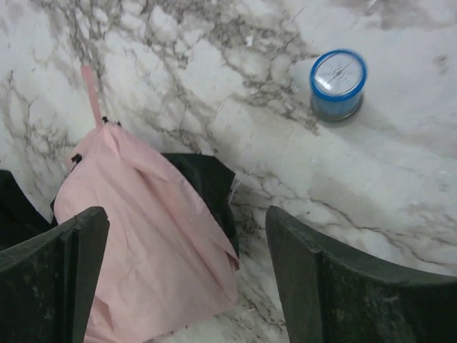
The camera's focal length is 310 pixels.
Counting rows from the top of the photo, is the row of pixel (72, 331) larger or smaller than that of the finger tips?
larger
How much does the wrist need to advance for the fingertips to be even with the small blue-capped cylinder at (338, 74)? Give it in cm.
around 5.9 centimetres
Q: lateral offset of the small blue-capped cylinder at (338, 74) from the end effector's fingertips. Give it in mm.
right: 78 millimetres
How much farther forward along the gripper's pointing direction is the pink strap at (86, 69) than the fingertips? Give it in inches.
around 7.6 inches
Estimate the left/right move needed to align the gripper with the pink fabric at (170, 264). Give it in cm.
left: 1.0 centimetres
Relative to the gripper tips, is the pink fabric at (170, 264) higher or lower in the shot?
lower
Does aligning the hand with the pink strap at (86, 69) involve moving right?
no
